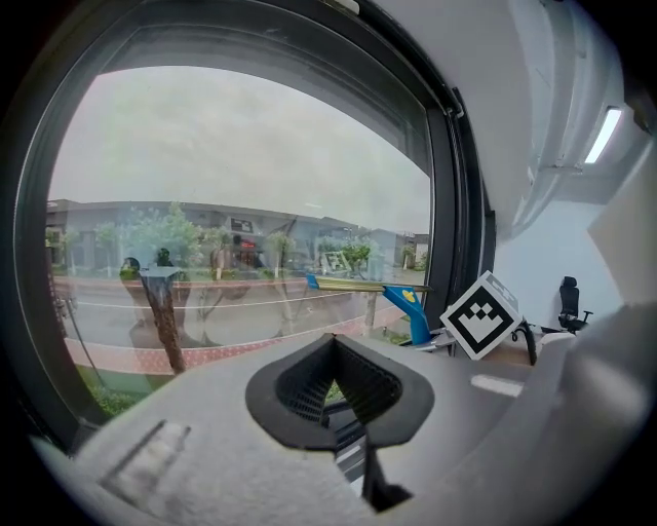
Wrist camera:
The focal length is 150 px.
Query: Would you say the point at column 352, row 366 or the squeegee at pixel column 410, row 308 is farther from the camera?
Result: squeegee at pixel column 410, row 308
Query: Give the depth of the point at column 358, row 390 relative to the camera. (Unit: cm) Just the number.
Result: 7.4
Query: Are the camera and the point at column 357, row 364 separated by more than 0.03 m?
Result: Yep
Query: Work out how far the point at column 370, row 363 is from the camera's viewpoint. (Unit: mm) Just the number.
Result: 69
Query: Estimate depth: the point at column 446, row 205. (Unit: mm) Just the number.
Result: 327
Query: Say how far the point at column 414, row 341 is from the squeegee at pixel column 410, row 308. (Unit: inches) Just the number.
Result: 2.0
